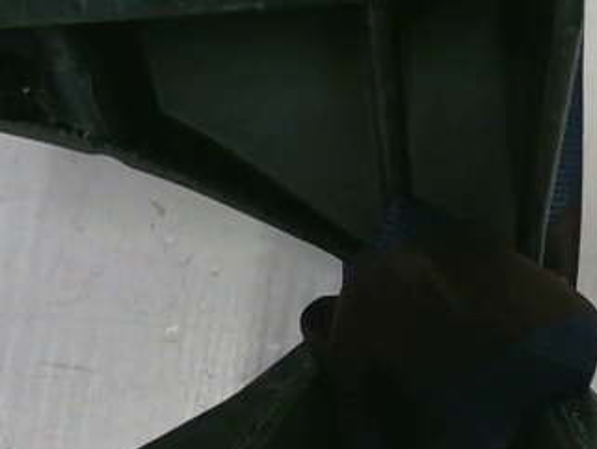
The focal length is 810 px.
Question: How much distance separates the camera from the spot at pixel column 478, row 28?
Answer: 10.1cm

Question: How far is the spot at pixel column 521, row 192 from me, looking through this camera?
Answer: 11.7cm

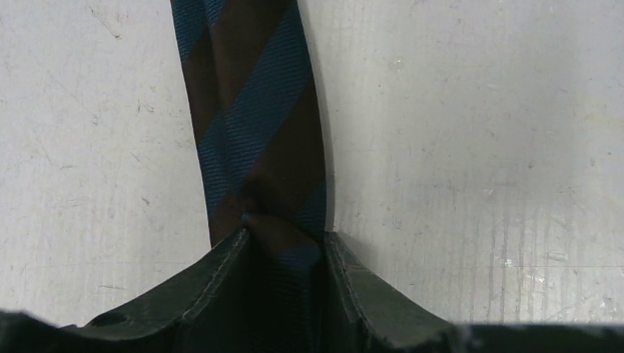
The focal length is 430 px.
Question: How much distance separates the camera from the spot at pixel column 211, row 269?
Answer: 10.2cm

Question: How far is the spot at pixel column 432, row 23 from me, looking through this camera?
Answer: 15.6cm

